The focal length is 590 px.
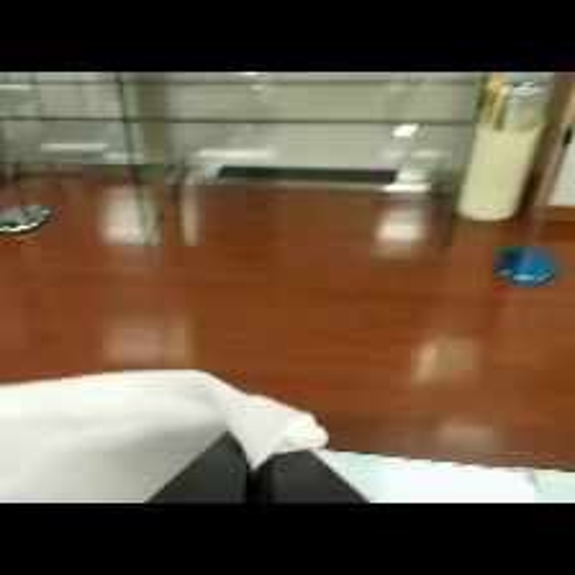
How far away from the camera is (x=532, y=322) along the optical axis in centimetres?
102.5

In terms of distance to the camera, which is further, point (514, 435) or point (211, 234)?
point (211, 234)

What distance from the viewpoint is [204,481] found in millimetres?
141

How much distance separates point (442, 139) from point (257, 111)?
41.7cm

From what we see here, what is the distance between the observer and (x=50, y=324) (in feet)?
3.527

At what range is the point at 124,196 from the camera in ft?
4.675

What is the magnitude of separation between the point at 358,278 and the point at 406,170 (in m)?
0.385

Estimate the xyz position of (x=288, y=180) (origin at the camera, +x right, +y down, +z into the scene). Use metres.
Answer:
(0.095, -0.338, 1.433)

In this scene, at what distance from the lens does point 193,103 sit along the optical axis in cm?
135.0

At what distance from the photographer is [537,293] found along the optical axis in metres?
1.086

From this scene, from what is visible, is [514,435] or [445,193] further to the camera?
[445,193]

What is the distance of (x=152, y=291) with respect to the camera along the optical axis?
113.9cm

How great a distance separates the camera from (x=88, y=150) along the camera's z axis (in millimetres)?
1507

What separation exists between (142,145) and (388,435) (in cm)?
95.8

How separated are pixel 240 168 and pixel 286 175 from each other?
0.117 metres

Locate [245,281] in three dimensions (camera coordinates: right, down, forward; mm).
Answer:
(-9, -75, 1151)

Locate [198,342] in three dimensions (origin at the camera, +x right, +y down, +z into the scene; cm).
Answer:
(-8.8, 4.0, 102.0)

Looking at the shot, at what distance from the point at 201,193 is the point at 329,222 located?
32.9cm

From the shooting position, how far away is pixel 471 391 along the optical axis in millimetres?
910

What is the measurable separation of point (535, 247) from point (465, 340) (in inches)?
13.11
